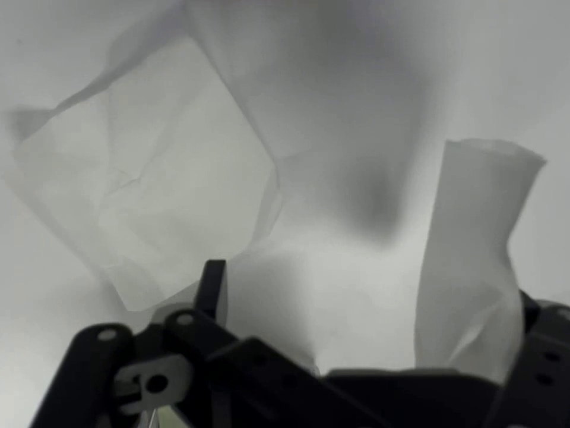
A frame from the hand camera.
| nearest to cam (the spot at pixel column 377, row 158|the spot at pixel column 179, row 329) | The spot at pixel column 179, row 329. |
| depth difference (the spot at pixel column 288, row 280 farther than the spot at pixel column 124, row 125) | 5.3cm. |
| estimated depth of the spot at pixel column 116, row 207 | 25.0cm. |
| the spot at pixel column 241, row 225 range from camera | 26.5cm. |
| depth at the spot at pixel column 70, row 304 | 27.8cm. |
| direct distance the spot at pixel column 179, row 329–the spot at pixel column 124, row 125 | 15.7cm. |
| 3D dist the spot at pixel column 70, row 304 to the spot at pixel column 288, row 280 | 14.3cm. |
